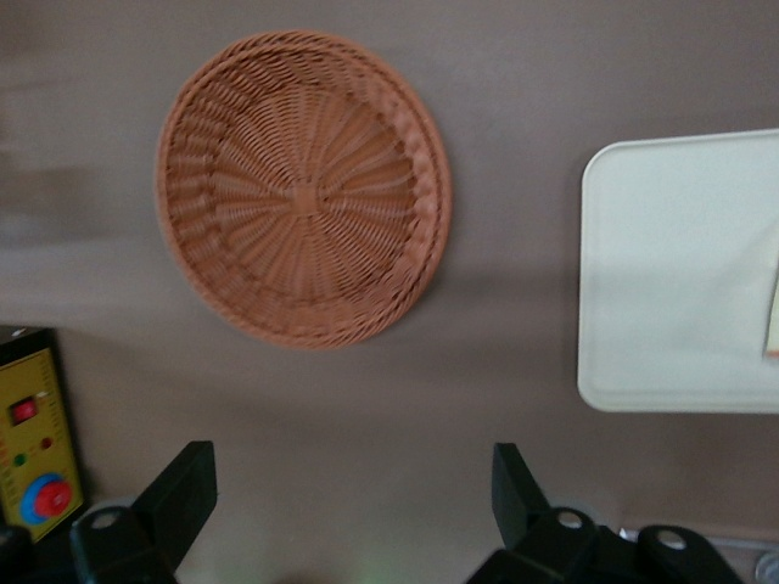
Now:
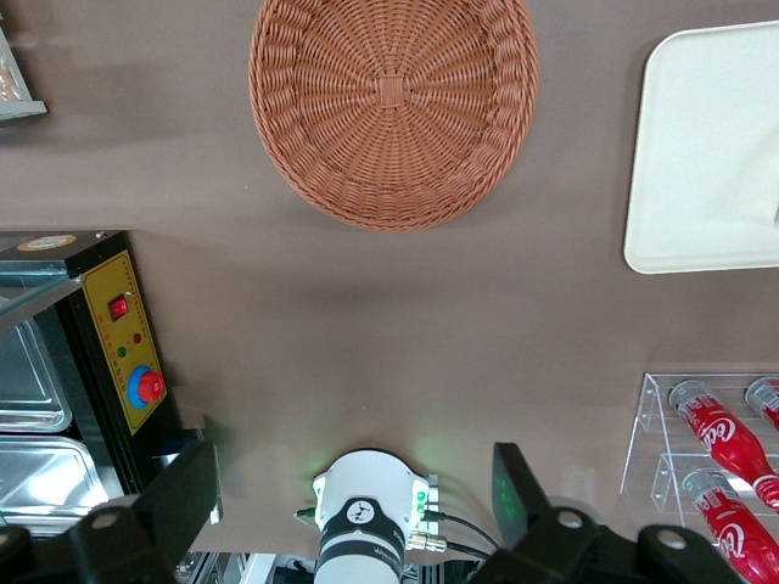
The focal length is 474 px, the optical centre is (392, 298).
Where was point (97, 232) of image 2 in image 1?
[18, 329]
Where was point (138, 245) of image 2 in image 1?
[63, 342]
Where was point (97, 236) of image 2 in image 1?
[15, 334]
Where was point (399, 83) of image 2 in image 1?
[313, 192]
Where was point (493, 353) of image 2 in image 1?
[434, 489]
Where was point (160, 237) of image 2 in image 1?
[85, 337]
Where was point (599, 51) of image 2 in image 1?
[529, 162]
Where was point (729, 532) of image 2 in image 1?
out of view
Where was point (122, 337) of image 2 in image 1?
[23, 443]
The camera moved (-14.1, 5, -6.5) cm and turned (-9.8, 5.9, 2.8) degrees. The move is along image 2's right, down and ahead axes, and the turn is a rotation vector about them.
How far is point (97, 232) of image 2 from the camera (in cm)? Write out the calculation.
In image 1: (18, 329)
Lens distortion: small
Without the rotation = (18, 329) rotated by (9.8, -5.9, -2.8) degrees = (-68, 268)
Shift in x = -68 - 97 = -165 px
Pixels from centre = -68 - 392 = -460 px
Depth = (focal length * move right - pixels from centre * move ahead) / shift = (474 * (-14.1) - (-460) * (-6.5)) / (-165) = (-6683.4 - 2990) / (-165) = -9673.4 / (-165) = 58.6 cm
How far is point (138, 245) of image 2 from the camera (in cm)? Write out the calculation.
In image 1: (63, 342)
Lens distortion: small
Without the rotation = (63, 342) rotated by (9.8, -5.9, -2.8) degrees = (-13, 280)
Shift in x = -13 - 138 = -151 px
Pixels from centre = -13 - 392 = -405 px
Depth = (focal length * move right - pixels from centre * move ahead) / shift = (474 * (-14.1) - (-405) * (-6.5)) / (-151) = (-6683.4 - 2632.5) / (-151) = -9315.9 / (-151) = 61.7 cm
